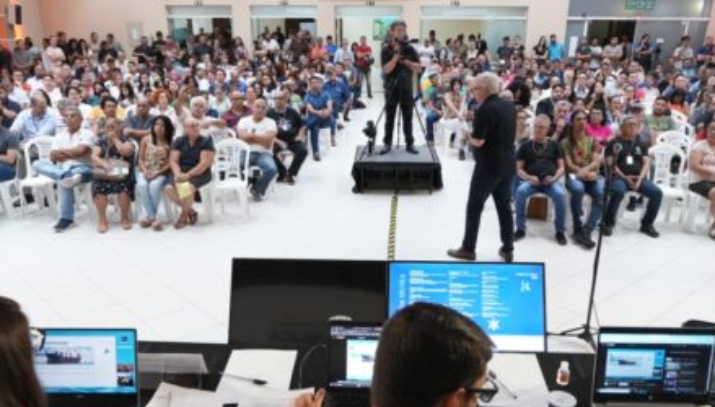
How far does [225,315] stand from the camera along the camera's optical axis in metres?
4.30

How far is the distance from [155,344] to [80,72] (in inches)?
450

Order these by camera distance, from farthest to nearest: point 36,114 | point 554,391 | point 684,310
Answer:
point 36,114 → point 684,310 → point 554,391

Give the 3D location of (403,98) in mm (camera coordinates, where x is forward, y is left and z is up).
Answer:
(7736, -553, 1250)

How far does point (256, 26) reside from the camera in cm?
1809

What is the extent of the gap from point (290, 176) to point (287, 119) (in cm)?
77

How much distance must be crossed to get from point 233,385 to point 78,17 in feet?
59.6

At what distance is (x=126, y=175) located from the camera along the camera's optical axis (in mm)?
6160

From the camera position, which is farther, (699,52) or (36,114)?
(699,52)

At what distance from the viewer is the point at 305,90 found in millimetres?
9718

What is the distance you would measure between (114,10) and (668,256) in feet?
53.9

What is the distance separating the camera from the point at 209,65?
1265 centimetres

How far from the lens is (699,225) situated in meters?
6.30

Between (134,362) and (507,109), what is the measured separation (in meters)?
3.67

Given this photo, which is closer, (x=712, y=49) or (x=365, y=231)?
(x=365, y=231)

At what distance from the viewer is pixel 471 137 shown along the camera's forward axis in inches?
201

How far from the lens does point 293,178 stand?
7.83 metres

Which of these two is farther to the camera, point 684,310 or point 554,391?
point 684,310

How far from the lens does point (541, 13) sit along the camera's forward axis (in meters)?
17.5

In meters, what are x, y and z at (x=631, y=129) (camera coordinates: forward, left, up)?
(6.07, -2.61, 0.69)

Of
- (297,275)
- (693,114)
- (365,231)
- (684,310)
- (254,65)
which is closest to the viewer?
(297,275)

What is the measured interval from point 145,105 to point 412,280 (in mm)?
5411

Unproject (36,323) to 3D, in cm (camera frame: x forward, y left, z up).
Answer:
(413, 212, -80)
